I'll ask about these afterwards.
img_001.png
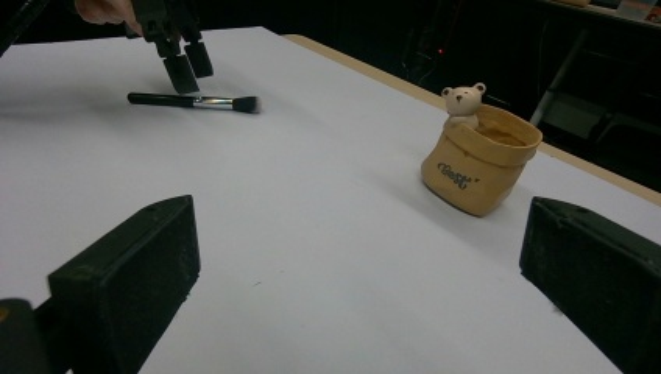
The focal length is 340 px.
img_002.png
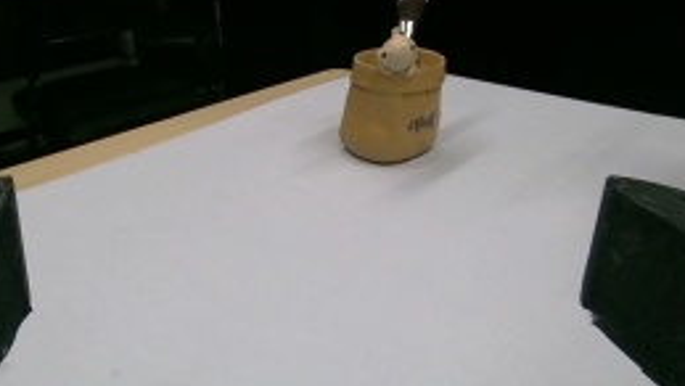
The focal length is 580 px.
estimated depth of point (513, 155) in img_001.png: 26.5 cm
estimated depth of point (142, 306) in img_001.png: 6.5 cm
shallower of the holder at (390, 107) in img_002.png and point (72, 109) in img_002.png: the holder at (390, 107) in img_002.png
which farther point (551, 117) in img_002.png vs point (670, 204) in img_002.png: point (551, 117) in img_002.png
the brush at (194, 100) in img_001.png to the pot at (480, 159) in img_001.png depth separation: 11.9 cm
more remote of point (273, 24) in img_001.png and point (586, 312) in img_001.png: point (273, 24) in img_001.png
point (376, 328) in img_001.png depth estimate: 21.1 cm
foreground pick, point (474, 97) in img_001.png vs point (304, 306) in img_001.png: point (304, 306) in img_001.png
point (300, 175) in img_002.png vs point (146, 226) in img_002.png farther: point (300, 175) in img_002.png
